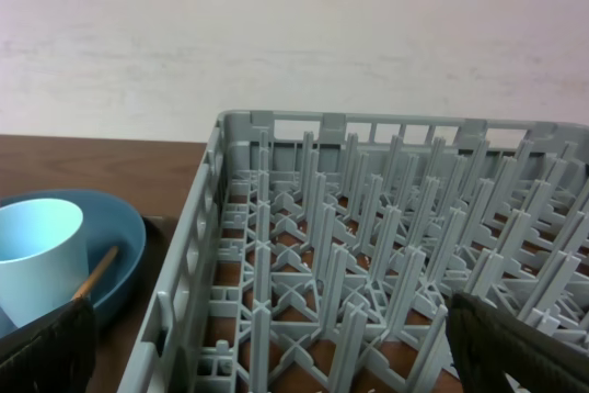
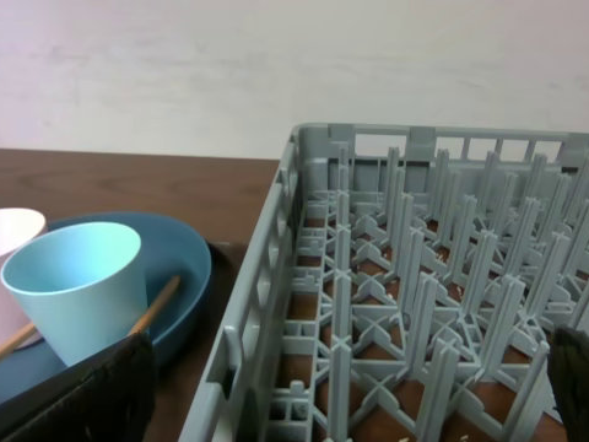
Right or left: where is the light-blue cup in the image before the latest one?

left

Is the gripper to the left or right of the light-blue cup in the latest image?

right

